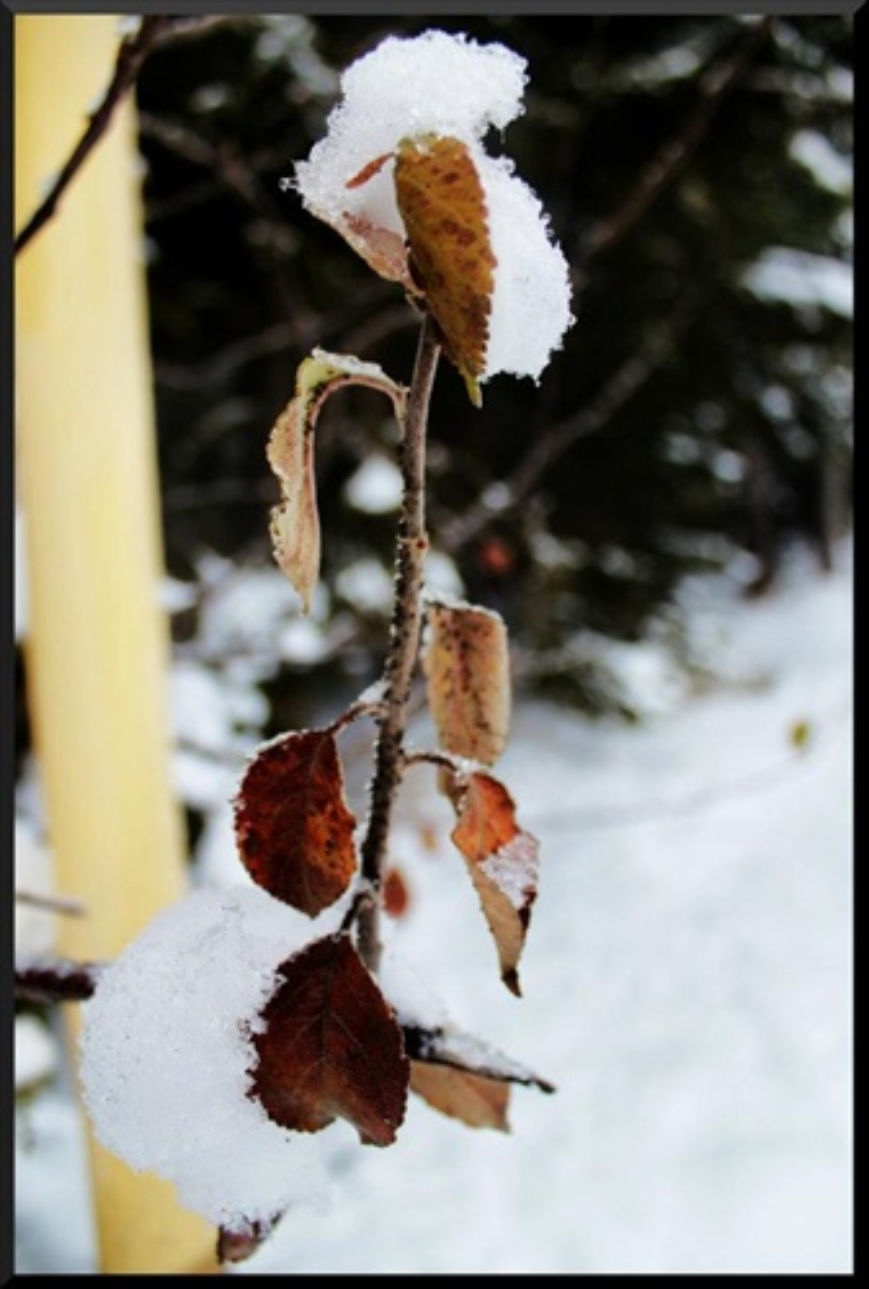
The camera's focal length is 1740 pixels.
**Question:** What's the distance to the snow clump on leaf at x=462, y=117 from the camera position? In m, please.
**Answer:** 0.261

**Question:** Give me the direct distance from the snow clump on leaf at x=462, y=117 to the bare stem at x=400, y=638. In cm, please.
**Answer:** 7.9

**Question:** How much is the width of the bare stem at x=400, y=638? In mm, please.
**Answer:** 4

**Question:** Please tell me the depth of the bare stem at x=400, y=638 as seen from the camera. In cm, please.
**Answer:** 27.0

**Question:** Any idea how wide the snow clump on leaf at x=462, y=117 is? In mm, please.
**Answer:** 33

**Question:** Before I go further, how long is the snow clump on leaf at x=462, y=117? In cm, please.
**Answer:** 5.4

